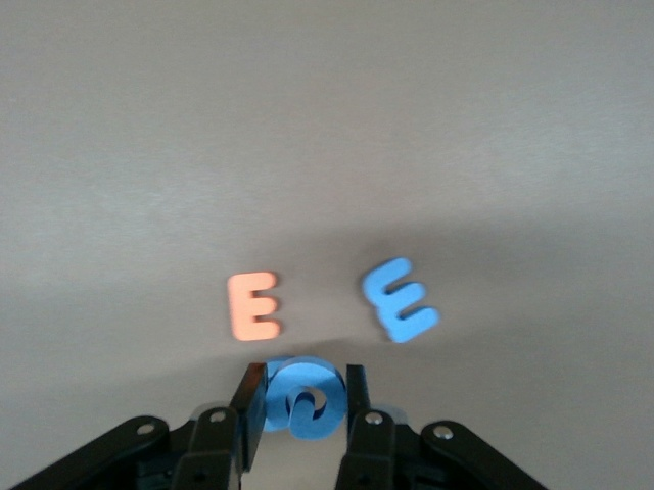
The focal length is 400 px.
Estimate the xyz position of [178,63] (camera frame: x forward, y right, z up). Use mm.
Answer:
(187, -72, 88)

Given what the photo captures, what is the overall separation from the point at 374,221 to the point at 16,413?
0.198m

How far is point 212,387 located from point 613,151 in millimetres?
232

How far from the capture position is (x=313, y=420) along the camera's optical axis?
150 millimetres

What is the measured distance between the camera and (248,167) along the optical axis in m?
0.191

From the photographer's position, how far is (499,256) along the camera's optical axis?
197 mm

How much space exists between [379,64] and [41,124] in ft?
0.537

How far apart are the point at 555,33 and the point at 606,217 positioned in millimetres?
95

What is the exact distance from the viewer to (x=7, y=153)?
0.612ft

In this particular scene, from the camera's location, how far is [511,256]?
19.7 centimetres

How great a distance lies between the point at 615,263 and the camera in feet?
0.652

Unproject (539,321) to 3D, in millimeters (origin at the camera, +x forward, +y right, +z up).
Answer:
(199, 105, -36)

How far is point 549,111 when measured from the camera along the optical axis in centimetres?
19.4

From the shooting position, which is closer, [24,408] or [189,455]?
[189,455]

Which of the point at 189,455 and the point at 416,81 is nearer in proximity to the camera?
the point at 189,455

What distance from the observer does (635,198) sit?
0.198 metres

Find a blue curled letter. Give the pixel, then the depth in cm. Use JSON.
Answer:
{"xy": [301, 396], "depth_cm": 15.3}
